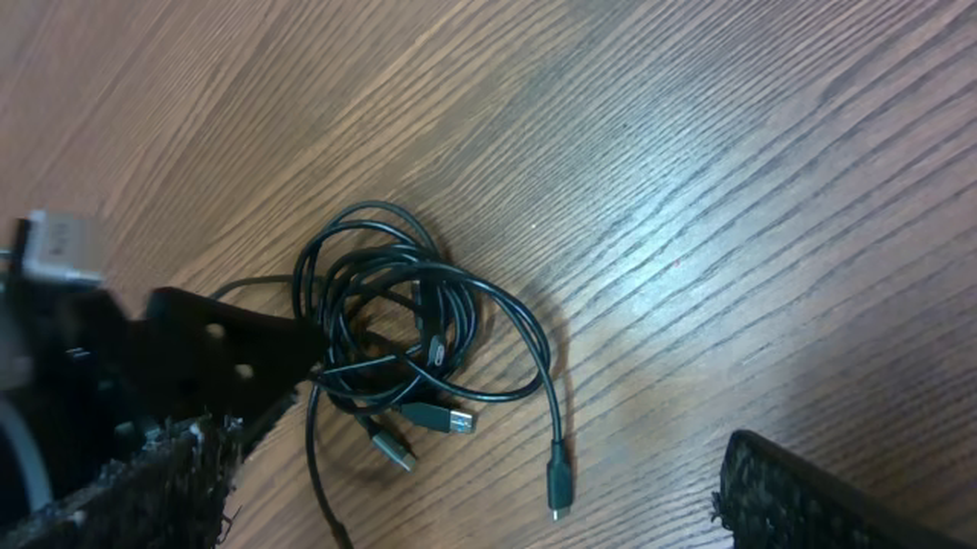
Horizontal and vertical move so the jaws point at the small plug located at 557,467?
right 3.5 centimetres; down 11.6 centimetres
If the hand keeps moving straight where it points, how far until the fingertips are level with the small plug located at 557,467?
around 10.8 centimetres
